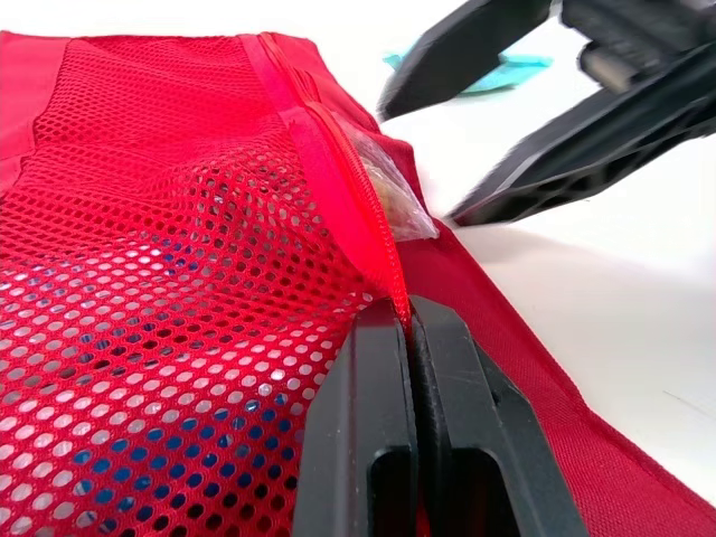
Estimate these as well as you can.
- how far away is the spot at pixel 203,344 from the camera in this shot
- Looks like 10.1 cm.
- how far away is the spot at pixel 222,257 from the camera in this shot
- Looks like 11.9 cm.
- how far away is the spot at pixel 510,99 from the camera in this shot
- Looks like 26.1 cm.
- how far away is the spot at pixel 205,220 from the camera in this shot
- Looks like 12.6 cm.
